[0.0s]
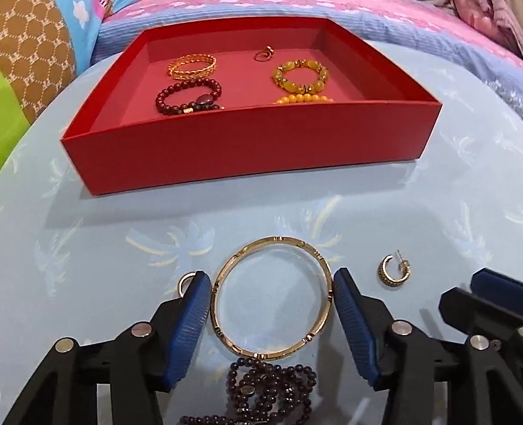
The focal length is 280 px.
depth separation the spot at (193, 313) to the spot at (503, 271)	1.2 in.
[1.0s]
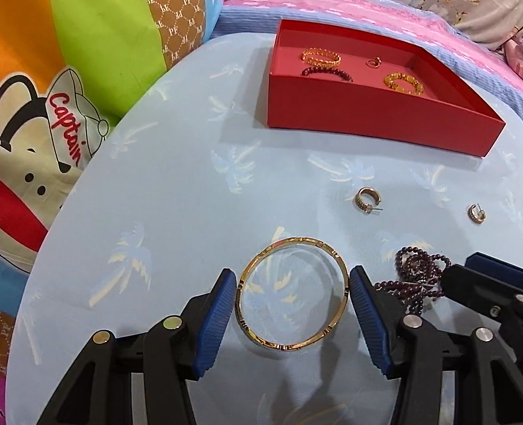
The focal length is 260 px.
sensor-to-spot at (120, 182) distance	6.7 in.
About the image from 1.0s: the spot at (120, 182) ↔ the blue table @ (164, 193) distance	1.6 in.
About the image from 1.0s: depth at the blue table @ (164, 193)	6.5 in.
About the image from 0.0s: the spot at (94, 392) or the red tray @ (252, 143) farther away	The red tray @ (252, 143).
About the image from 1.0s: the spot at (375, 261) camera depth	5.5 in.
